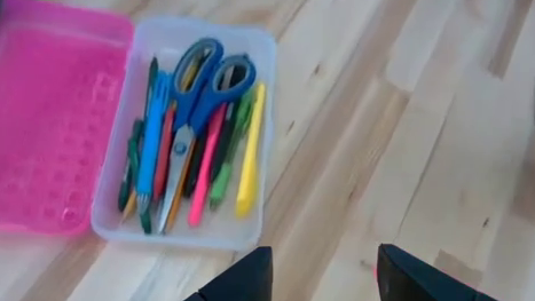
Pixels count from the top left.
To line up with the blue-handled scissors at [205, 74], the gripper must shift left.
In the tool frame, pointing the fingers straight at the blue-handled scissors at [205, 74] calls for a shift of 9.3cm left and 4.7cm up.
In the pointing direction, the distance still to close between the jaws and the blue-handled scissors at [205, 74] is 26.9cm.
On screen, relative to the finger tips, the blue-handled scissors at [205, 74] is higher.
